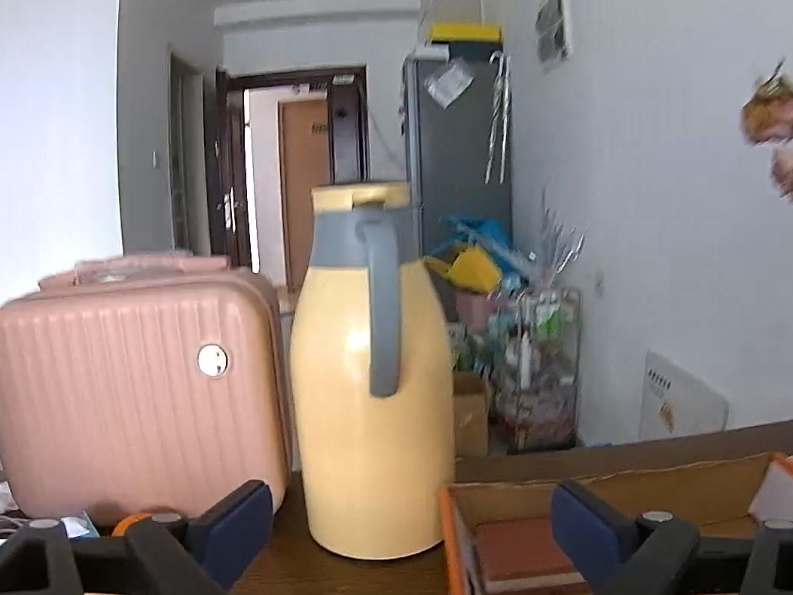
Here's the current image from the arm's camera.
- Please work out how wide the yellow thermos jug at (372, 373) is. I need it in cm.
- 12.8 centimeters
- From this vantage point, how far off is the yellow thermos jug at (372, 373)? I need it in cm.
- 39.3 centimeters
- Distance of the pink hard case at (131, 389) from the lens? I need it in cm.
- 43.6 centimeters
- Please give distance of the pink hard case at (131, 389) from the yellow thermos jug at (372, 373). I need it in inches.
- 8.5 inches
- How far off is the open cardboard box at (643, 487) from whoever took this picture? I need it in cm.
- 45.4 centimeters
